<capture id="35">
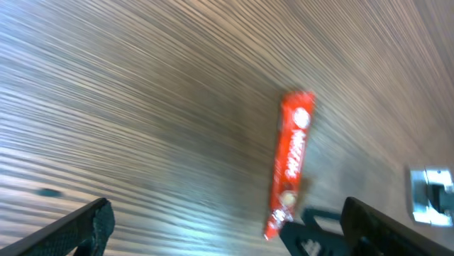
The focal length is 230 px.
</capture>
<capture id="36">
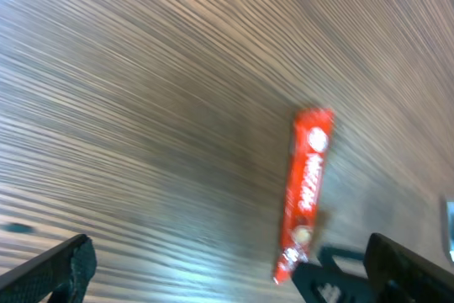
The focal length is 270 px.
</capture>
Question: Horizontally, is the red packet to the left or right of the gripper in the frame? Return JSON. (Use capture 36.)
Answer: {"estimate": "right"}

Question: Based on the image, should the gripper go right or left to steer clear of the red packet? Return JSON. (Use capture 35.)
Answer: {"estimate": "left"}

